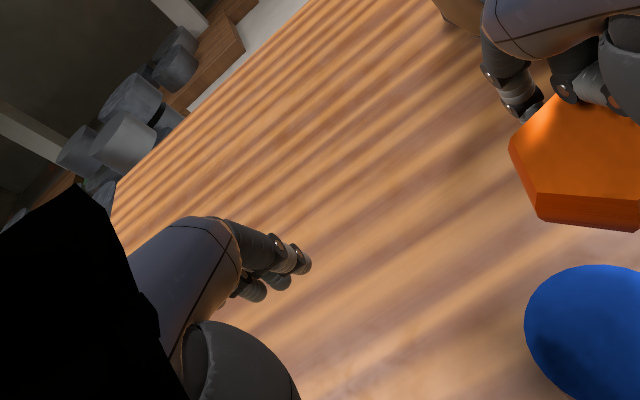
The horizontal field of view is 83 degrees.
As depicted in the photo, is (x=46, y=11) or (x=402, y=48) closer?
(x=402, y=48)

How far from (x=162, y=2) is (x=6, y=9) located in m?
2.85

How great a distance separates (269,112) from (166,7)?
4137mm

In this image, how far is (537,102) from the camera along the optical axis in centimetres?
18.3

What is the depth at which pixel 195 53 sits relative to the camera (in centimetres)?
392.9

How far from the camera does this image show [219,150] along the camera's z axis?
701mm

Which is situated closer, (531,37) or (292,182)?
(531,37)

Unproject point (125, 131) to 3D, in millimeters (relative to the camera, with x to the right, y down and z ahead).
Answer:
(-1167, -411, 2181)

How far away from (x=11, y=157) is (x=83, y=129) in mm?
4894

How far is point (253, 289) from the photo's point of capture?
21.7 centimetres

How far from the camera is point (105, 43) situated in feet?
18.28

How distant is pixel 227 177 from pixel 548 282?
1.688ft

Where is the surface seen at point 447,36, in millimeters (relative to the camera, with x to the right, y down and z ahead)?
(166, -213, 474)

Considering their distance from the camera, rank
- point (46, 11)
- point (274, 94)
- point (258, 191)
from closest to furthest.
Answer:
point (258, 191)
point (274, 94)
point (46, 11)

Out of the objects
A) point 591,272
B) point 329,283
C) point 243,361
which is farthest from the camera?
point 329,283

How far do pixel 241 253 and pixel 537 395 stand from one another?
8.71 inches

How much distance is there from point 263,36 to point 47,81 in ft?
14.39

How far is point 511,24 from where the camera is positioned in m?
0.11

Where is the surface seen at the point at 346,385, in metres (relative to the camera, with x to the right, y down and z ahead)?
(0.023, 0.161, 0.316)

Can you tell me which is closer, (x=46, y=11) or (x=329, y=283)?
(x=329, y=283)

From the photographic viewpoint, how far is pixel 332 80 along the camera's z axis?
0.59m

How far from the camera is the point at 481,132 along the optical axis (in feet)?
1.20

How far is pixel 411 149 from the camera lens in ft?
1.35
